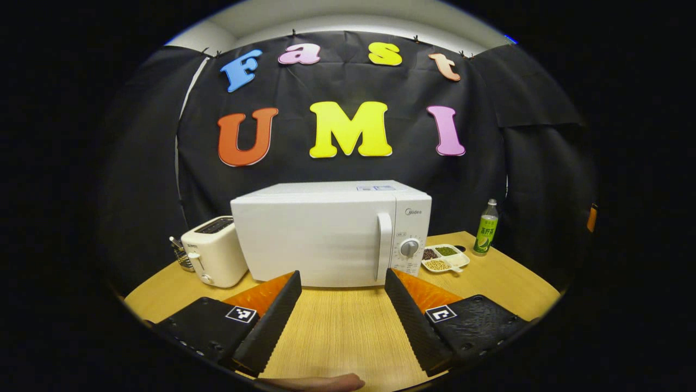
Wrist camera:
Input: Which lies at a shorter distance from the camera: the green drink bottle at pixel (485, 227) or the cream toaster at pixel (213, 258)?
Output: The cream toaster
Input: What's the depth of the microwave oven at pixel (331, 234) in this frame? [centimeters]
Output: 30.5 cm
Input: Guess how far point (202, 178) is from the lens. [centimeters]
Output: 60.7 cm
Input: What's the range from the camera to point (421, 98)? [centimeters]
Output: 62.7 cm
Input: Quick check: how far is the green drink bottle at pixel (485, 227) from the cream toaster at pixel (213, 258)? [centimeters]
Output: 71.6 cm
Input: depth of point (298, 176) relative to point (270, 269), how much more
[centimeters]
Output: 35.5 cm
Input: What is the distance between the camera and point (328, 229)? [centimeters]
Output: 30.3 cm
